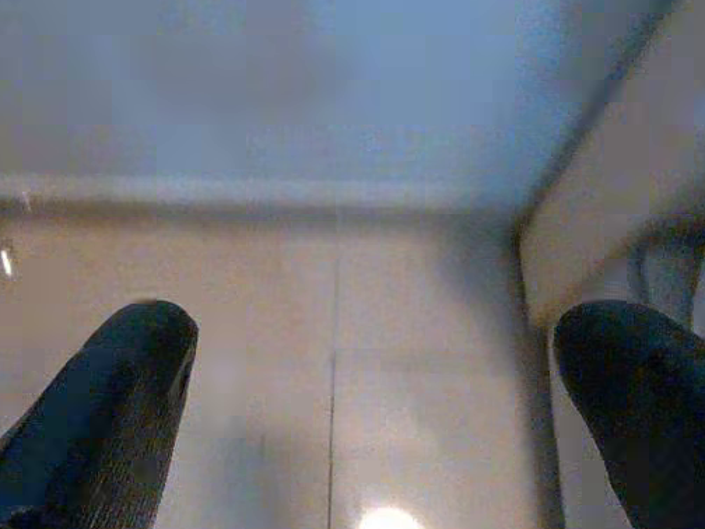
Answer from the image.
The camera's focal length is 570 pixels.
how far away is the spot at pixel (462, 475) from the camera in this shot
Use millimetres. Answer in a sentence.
The spot at pixel (462, 475) appears at a camera distance of 671 millimetres.
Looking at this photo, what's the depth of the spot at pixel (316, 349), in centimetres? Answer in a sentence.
In camera coordinates, the spot at pixel (316, 349) has a depth of 73.4 centimetres.
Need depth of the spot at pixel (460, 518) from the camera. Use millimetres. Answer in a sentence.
The spot at pixel (460, 518) has a depth from the camera of 652 millimetres.
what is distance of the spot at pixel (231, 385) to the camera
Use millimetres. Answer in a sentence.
The distance from the camera to the spot at pixel (231, 385) is 714 millimetres.
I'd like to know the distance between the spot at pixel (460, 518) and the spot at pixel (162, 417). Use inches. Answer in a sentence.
The vector from the spot at pixel (460, 518) to the spot at pixel (162, 417) has a length of 25.6 inches.
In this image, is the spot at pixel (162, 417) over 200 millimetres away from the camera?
no
